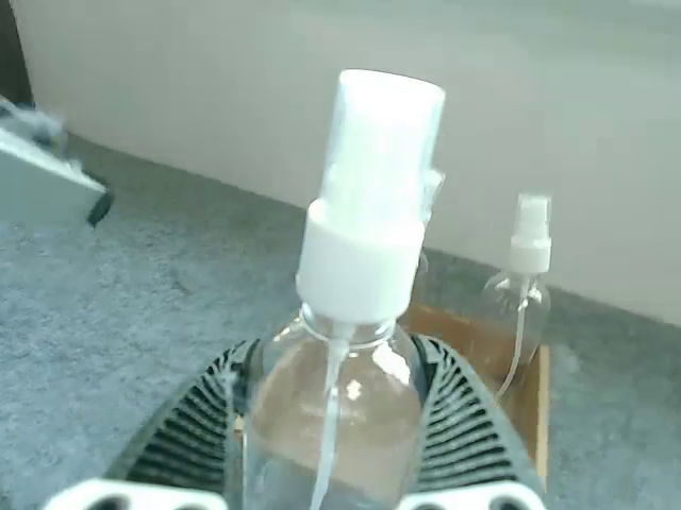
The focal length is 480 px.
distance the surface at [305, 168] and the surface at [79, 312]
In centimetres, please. 26.1
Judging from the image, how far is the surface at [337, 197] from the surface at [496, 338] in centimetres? 26.8
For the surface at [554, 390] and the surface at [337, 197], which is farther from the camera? surface at [554, 390]
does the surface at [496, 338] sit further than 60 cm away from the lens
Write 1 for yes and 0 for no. 0
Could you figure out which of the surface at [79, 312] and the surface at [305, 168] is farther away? surface at [305, 168]
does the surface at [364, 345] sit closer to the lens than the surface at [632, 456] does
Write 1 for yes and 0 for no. 1
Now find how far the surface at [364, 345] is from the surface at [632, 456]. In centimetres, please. 28.9
